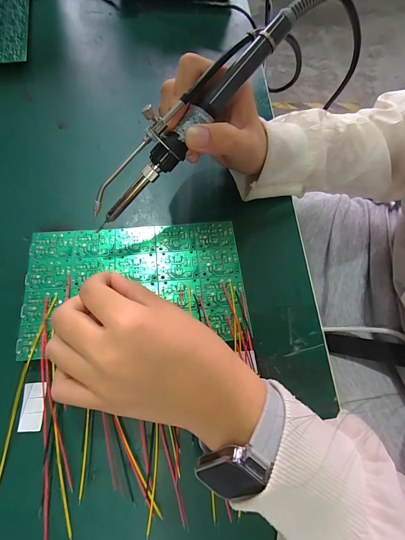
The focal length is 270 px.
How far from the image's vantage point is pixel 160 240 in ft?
0.762

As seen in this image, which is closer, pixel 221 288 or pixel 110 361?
pixel 110 361

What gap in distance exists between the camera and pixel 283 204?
27.4 cm

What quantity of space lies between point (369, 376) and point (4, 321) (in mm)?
385

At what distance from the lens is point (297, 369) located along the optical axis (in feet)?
0.735

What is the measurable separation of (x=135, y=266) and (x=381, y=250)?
32.2 cm

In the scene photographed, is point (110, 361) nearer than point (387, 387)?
Yes

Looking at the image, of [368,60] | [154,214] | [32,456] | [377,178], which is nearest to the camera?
[32,456]

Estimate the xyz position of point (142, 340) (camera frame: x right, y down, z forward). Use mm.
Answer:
(-32, 37, 144)

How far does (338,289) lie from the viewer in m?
0.385

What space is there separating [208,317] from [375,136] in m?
0.250

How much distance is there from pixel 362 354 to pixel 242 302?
0.207m

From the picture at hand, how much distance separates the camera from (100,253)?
0.222 m

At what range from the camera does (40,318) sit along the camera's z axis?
0.200 meters

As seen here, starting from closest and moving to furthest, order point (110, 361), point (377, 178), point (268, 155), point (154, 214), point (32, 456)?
point (110, 361) → point (32, 456) → point (268, 155) → point (154, 214) → point (377, 178)

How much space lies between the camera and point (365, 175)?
0.964ft

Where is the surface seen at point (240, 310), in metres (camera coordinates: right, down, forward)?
(0.029, 0.031, 0.220)

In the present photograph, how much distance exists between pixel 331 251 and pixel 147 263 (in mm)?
285

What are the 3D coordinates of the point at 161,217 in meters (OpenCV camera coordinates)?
(-0.041, -0.053, 0.258)

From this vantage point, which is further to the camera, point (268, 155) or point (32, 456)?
point (268, 155)

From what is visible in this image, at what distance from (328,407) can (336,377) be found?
14.7 cm

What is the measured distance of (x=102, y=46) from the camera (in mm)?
324

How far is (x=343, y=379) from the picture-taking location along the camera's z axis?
1.134ft
